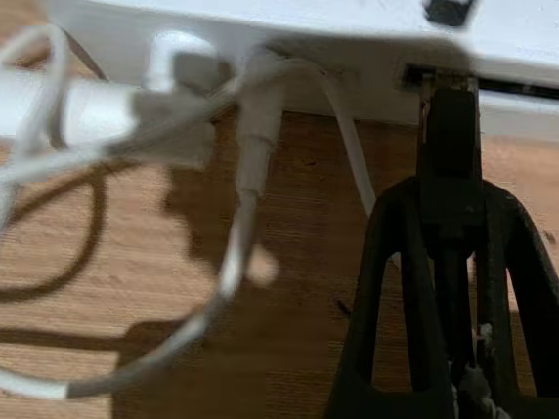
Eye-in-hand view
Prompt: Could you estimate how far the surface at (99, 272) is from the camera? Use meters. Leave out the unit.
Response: 0.142

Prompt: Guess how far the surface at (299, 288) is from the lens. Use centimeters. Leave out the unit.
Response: 13.8

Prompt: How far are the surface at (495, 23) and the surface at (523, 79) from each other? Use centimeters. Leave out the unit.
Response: 1.3

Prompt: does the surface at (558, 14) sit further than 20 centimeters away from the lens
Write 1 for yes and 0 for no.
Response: 0

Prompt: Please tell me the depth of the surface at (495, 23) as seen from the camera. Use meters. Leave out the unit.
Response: 0.118

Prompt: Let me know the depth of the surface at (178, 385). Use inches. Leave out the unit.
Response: 5.2

